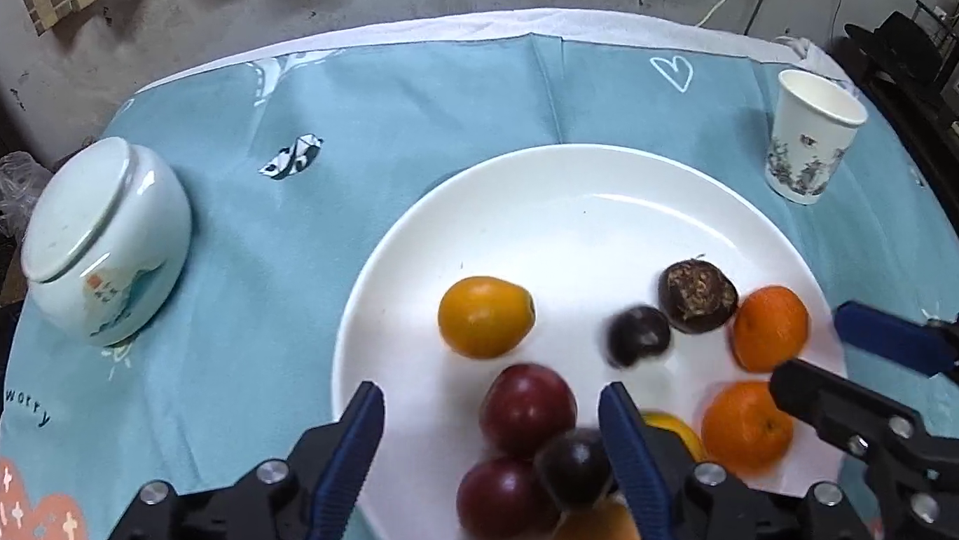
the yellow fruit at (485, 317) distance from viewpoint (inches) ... 7.0
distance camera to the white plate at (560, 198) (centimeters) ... 23.6
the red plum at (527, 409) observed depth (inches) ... 6.1
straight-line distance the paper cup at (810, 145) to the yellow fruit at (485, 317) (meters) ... 0.244
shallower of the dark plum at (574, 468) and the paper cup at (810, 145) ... dark plum
